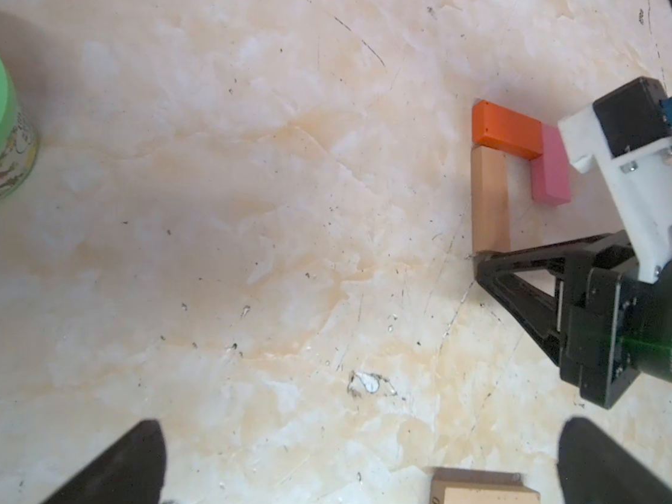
Measured along the approach axis, the fingertips are short of the orange block at x=507, y=131 by 0.250 m.
From the fingertips, the distance to the tan block at x=490, y=198 comes to 0.233 m.
In this image, the orange block at x=507, y=131 sits on the gripper's right.
